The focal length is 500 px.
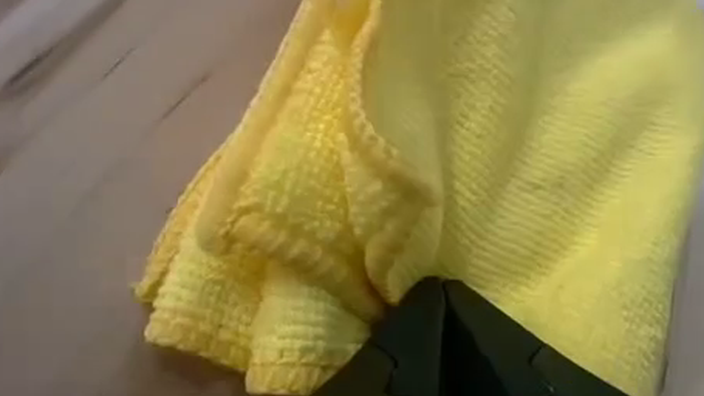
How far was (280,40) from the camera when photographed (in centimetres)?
11.4

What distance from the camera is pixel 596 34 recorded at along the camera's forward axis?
148 millimetres

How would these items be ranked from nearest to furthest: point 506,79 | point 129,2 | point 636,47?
1. point 129,2
2. point 506,79
3. point 636,47

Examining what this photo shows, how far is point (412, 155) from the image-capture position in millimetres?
106

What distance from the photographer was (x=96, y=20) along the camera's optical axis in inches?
4.00

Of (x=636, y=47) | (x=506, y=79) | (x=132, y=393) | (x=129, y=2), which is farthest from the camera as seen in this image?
(x=636, y=47)

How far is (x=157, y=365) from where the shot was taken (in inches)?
3.43

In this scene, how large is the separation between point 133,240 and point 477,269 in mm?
71

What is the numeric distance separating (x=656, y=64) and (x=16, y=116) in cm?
16.7

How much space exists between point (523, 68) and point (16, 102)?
113 mm

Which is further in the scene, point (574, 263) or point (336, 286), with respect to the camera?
point (574, 263)

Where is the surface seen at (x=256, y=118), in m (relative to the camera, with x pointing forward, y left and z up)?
(0.101, 0.018, 0.015)

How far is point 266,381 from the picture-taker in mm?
86

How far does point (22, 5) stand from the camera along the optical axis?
3.85 inches

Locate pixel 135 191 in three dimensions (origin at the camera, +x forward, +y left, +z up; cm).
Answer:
(9.4, 3.9, 0.1)

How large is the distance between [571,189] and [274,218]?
0.080 metres

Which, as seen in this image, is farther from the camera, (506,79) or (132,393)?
(506,79)

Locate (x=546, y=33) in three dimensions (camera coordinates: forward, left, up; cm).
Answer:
(14.1, -5.6, 4.8)

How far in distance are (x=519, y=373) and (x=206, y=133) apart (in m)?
0.073

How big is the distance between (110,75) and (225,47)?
0.074ft

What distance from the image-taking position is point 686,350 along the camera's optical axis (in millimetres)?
130

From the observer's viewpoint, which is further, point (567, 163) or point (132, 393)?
point (567, 163)

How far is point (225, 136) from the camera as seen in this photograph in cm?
10.3
